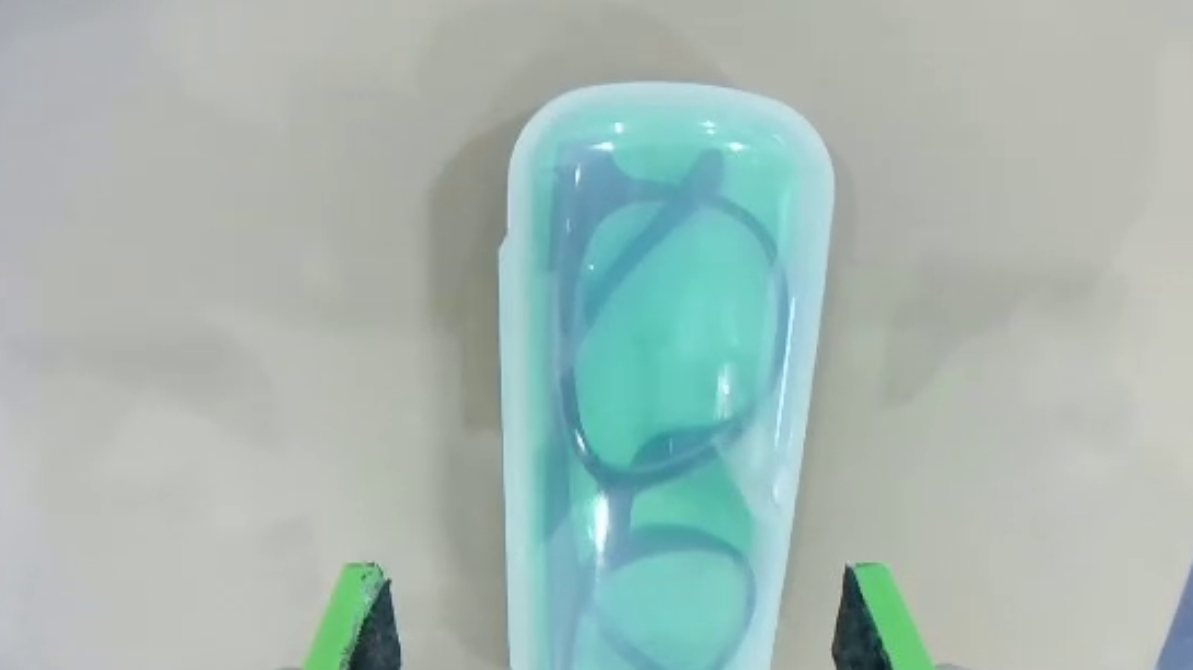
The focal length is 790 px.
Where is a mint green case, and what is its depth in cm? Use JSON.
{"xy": [668, 204], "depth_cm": 14.3}
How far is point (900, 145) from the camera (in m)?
0.166
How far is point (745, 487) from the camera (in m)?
0.167
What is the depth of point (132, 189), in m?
0.146
